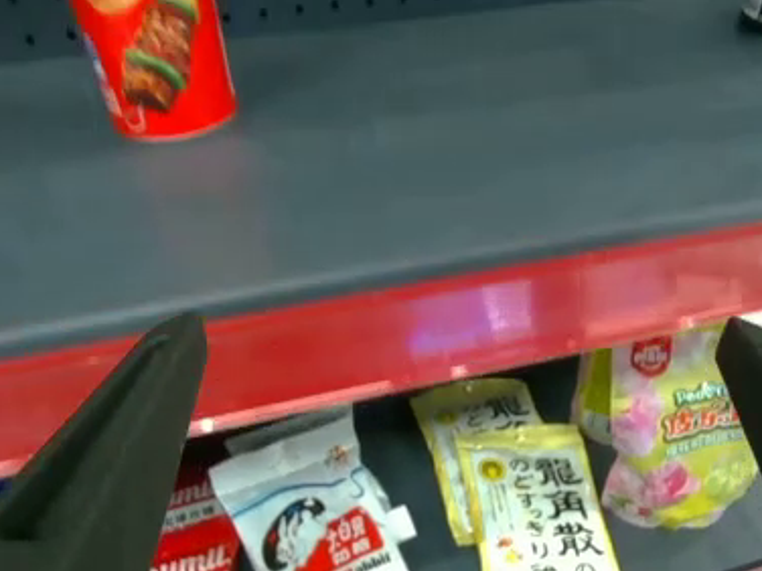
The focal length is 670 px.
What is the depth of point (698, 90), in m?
0.381
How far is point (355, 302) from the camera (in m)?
0.247
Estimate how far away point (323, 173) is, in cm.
31.4
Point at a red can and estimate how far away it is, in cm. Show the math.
Position in the image: (155, 41)
Opposite edges: (96, 71), (220, 45)
Size in the image = sqrt((220 - 96)^2 + (71 - 45)^2) = 127 px
True size: about 6.3 cm
Depth = focal length * true size / size in the image = 670 * 6.3 / 127 = 33.2 cm
